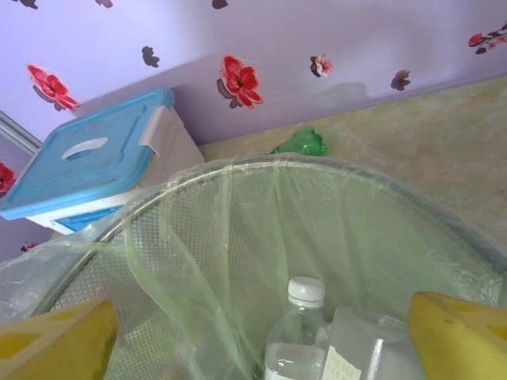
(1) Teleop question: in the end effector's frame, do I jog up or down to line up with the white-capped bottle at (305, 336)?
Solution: down
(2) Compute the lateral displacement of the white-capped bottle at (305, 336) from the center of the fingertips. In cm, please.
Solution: right 4.1 cm
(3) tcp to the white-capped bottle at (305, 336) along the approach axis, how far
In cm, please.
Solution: 12.0 cm
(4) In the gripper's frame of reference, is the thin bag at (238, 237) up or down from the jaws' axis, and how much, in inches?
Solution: down 2.3 in
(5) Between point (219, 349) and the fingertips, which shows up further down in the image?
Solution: point (219, 349)
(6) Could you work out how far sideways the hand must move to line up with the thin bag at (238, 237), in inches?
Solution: left 0.6 in
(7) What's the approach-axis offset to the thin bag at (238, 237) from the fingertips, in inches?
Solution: 5.0 in
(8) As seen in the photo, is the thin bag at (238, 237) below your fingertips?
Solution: no
